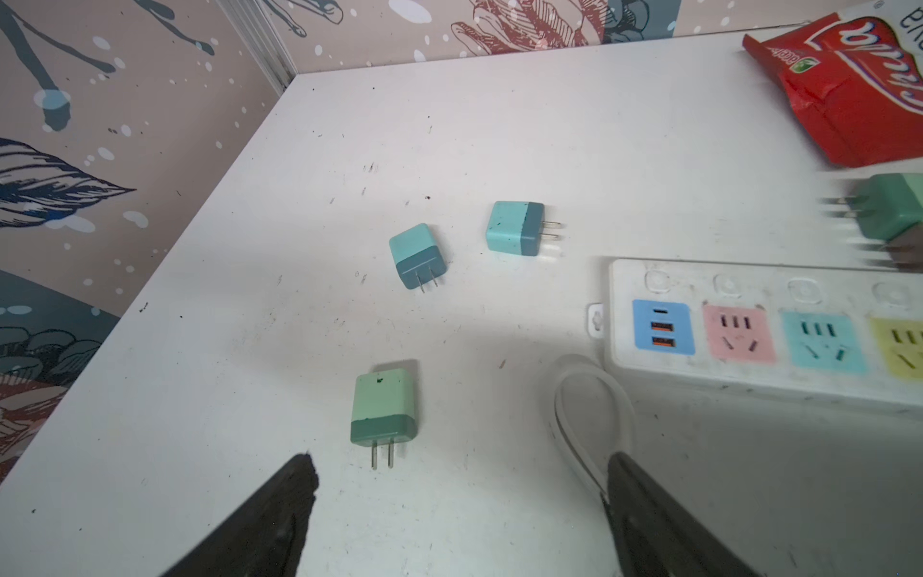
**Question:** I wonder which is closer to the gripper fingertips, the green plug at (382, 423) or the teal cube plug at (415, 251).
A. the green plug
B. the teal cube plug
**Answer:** A. the green plug

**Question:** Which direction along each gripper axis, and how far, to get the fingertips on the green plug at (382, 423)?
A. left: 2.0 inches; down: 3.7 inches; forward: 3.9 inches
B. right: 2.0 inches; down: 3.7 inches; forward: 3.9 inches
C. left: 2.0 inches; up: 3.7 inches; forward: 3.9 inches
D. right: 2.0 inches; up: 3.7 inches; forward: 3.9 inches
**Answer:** A. left: 2.0 inches; down: 3.7 inches; forward: 3.9 inches

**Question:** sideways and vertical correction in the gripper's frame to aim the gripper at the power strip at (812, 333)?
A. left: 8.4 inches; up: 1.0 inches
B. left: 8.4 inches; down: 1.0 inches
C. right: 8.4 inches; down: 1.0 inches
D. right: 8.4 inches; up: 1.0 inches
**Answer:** C. right: 8.4 inches; down: 1.0 inches

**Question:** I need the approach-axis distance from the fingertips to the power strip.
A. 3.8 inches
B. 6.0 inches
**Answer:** A. 3.8 inches

